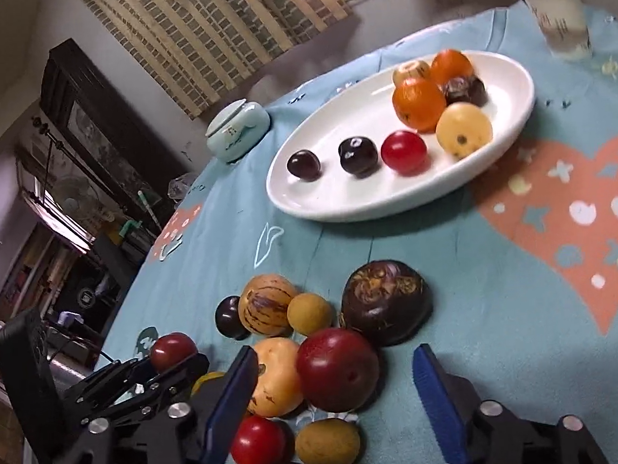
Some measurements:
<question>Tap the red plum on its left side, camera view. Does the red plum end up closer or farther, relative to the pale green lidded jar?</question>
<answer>Farther.</answer>
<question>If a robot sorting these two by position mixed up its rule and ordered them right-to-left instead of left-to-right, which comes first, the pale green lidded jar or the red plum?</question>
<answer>The red plum.</answer>
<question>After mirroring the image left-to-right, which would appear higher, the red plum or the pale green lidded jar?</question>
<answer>The pale green lidded jar.</answer>
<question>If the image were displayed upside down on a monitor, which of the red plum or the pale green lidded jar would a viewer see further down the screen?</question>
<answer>The pale green lidded jar.</answer>
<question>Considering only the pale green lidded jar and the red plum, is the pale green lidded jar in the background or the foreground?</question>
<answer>The background.</answer>
